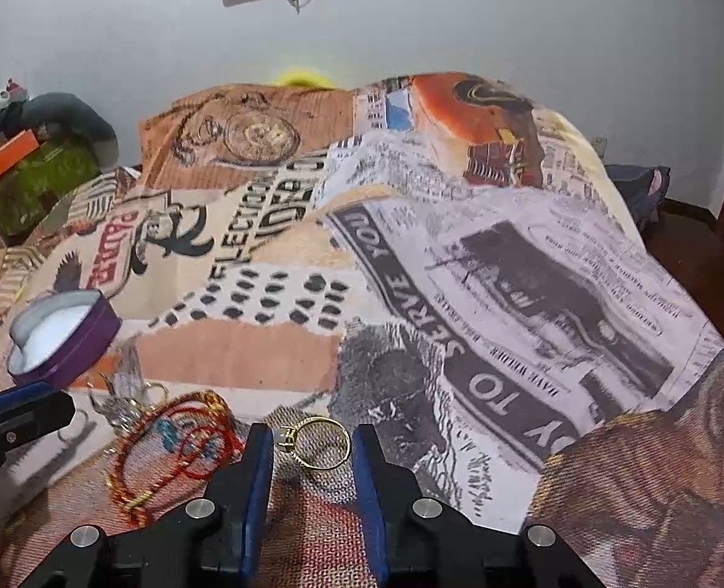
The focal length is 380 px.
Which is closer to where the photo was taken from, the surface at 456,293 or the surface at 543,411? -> the surface at 543,411
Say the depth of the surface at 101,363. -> 17.9cm
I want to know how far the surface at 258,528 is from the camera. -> 7.0cm
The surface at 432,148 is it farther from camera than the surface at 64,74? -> no
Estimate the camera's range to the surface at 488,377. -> 16.7cm
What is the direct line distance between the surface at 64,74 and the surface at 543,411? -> 205.0cm
